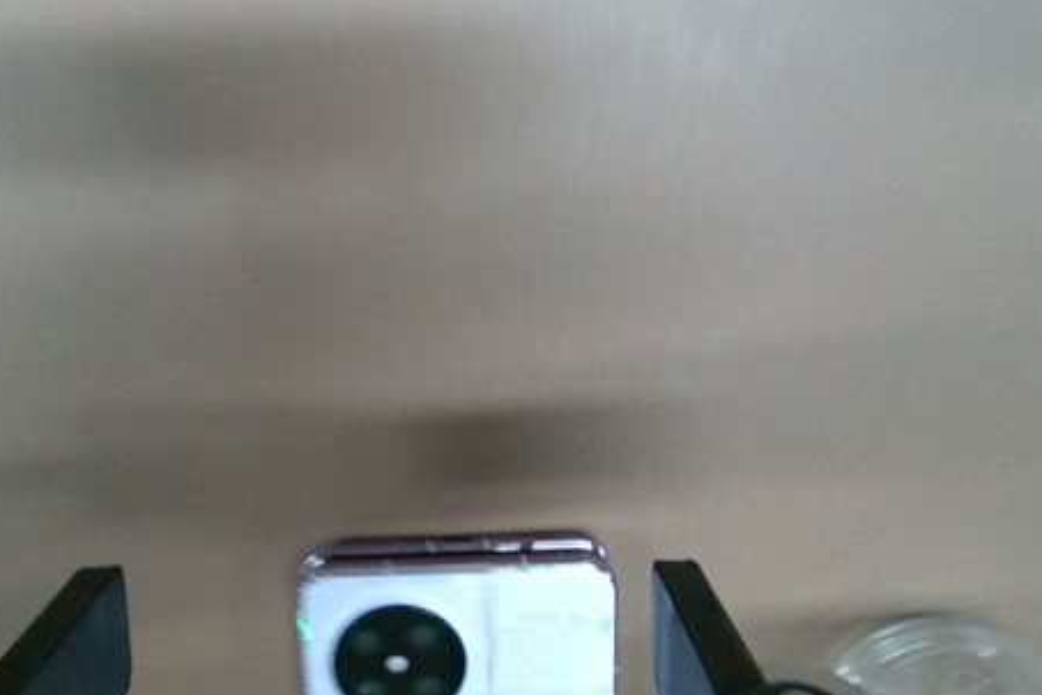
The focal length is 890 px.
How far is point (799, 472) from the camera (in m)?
0.22
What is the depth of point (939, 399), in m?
0.21
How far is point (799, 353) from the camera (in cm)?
21.1
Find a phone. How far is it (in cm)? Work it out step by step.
Location: (456, 670)
Endpoints: (302, 667), (615, 667)
Size in the image = 615 - 302 = 313 px
Real size ≈ 7.5 cm
Distance = focal length * real size / size in the image = 890 * 7.5 / 313 = 21.3 cm
